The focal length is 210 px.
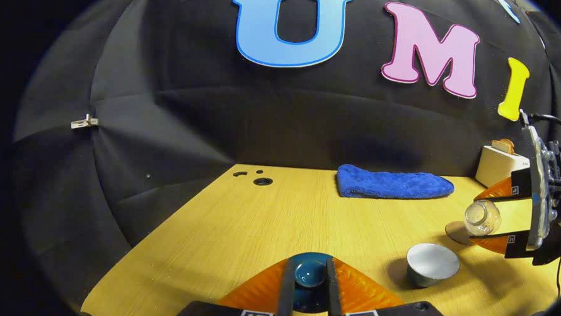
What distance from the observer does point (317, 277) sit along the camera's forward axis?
11.0 cm

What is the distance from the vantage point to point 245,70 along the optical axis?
49.8 centimetres

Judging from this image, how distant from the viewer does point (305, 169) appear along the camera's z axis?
64.5cm

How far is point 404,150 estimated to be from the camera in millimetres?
538

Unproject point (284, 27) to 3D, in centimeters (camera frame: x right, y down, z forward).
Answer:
(-0.3, -38.7, 41.8)

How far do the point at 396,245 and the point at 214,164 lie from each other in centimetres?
59.9

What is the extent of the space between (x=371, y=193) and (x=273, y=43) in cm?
50.4

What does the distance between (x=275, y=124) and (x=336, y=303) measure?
54.3cm

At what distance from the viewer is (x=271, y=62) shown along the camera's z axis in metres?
0.470

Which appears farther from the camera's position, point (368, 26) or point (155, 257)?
point (368, 26)

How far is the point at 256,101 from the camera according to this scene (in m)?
0.544

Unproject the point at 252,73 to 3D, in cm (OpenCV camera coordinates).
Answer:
(-8.2, -26.1, 50.1)

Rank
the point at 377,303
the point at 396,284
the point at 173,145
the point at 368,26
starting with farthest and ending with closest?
the point at 173,145, the point at 368,26, the point at 396,284, the point at 377,303

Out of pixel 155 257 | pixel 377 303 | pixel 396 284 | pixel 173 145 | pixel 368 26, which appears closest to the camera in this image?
pixel 377 303

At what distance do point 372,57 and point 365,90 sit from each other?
0.111 metres

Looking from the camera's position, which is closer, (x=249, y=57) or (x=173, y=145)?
(x=249, y=57)

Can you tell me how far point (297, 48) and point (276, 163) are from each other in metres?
0.398

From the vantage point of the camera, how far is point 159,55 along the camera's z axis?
480 mm

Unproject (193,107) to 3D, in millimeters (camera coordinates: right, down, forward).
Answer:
(-275, -178, 565)

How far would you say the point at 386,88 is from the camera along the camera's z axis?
1.540ft

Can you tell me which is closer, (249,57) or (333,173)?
(249,57)

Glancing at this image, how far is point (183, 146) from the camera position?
23.99 inches

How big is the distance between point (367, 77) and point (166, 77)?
0.605 meters
